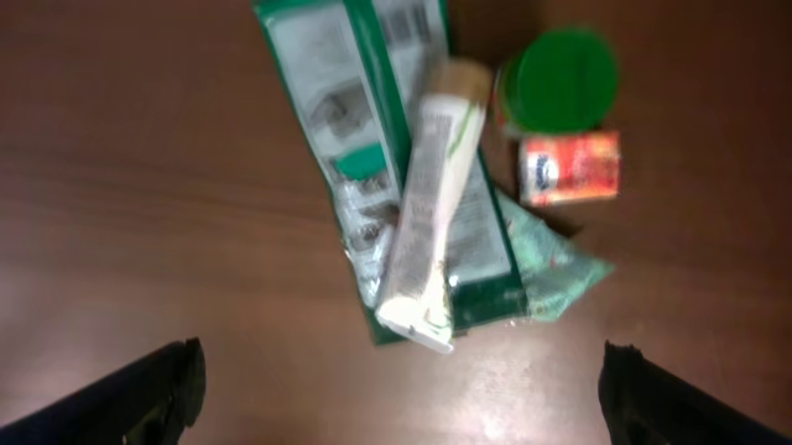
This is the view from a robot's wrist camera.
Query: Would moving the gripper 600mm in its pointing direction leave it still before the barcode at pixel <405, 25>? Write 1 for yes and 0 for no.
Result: 0
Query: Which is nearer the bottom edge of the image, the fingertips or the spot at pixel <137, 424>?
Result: the spot at pixel <137, 424>
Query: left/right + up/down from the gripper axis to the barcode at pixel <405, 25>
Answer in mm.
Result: 8 to the right and 80 up
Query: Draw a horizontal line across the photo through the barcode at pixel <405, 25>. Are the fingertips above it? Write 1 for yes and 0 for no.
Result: 0
